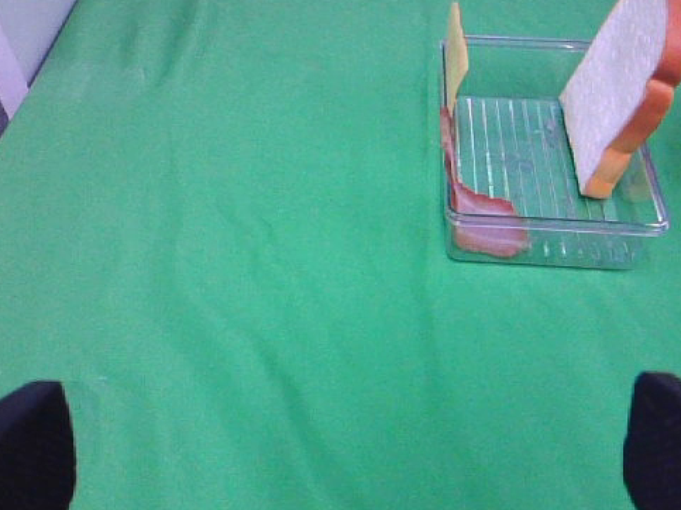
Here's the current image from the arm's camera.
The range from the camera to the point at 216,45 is 610 millimeters.
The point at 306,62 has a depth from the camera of 597 millimeters.
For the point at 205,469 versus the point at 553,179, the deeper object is the point at 553,179.
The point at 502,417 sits 391 millimeters from the camera.
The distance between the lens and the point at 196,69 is 588 millimeters.
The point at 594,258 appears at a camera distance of 458 millimeters.
